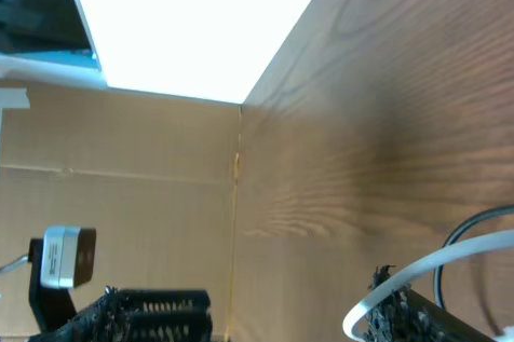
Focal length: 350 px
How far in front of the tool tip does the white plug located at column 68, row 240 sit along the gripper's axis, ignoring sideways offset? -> 12.8 centimeters.
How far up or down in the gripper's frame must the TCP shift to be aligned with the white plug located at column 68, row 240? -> Down: 6.0 centimeters.
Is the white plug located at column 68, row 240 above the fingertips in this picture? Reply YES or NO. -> YES.
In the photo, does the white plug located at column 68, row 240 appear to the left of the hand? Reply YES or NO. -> YES.
